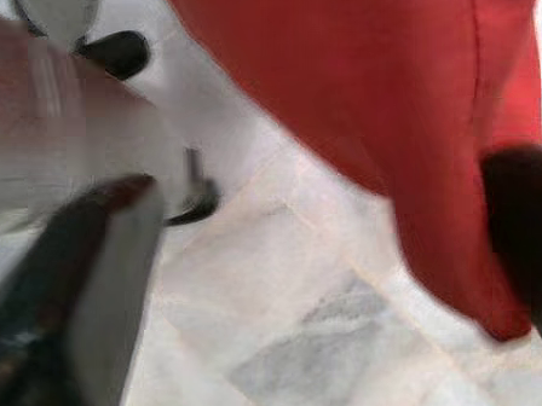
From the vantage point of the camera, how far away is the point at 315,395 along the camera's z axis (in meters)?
0.694

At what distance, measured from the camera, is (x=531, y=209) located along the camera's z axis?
0.245 ft

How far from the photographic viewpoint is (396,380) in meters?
0.698

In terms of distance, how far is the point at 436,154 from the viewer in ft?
0.246

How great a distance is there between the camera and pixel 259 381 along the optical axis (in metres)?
0.695

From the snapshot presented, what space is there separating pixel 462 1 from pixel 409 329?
0.687 meters

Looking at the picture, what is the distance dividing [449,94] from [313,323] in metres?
0.649

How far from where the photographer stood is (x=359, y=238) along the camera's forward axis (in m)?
0.701

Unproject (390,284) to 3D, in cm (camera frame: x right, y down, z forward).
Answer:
(16.7, 11.4, 70.2)

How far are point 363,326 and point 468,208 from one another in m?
0.649

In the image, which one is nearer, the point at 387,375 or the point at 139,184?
the point at 139,184

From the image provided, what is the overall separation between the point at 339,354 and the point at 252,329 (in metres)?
0.126

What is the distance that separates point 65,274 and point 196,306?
0.652 m

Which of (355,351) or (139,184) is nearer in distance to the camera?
(139,184)

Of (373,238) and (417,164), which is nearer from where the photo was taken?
(417,164)

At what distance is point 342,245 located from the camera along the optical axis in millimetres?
699

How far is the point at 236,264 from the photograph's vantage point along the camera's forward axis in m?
0.695

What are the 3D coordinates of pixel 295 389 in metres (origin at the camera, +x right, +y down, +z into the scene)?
(0.034, 0.260, 0.695)

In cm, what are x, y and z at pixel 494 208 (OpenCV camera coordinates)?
(3.7, 0.1, 8.2)

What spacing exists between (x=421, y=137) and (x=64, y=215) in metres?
0.056

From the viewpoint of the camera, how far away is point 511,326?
86 mm
